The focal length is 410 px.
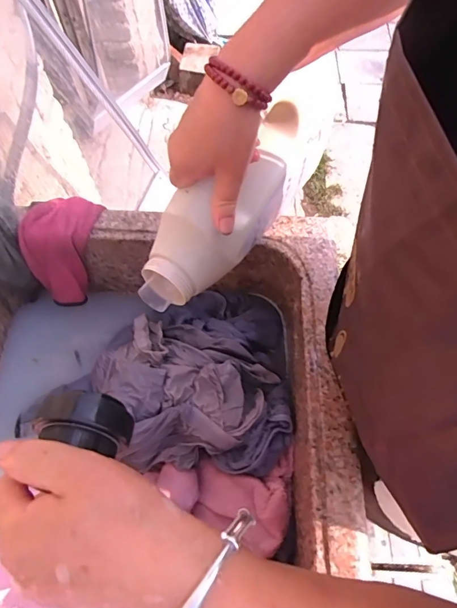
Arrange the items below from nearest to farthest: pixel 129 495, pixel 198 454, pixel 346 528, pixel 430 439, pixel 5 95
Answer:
pixel 430 439
pixel 129 495
pixel 346 528
pixel 198 454
pixel 5 95

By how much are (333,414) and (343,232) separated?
1.31m

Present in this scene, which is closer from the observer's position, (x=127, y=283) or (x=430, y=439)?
(x=430, y=439)

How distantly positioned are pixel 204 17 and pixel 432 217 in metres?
2.17

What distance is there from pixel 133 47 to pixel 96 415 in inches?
69.17

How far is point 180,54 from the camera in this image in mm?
1913

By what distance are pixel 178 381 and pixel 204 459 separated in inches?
4.15

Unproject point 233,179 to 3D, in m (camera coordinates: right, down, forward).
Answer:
(0.005, -0.107, 0.352)

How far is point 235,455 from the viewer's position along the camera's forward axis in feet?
1.68

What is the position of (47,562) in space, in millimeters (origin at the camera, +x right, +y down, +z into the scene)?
(-83, 119, 189)

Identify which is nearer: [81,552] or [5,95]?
[81,552]

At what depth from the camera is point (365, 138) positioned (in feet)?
5.60

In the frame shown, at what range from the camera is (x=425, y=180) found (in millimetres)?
147

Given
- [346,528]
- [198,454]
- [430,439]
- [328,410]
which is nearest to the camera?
[430,439]

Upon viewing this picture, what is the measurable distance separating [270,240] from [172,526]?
42.2 cm

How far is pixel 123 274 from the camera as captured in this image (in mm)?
636

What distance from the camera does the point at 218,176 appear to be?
34.8 cm

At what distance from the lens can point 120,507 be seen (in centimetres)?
19.6

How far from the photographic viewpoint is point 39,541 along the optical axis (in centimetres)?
19.1

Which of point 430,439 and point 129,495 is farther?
point 129,495

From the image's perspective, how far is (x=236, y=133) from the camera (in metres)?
0.33

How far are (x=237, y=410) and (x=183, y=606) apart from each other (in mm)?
340

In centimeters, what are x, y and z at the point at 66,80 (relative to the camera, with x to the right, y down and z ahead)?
(-24.9, -34.3, 62.8)
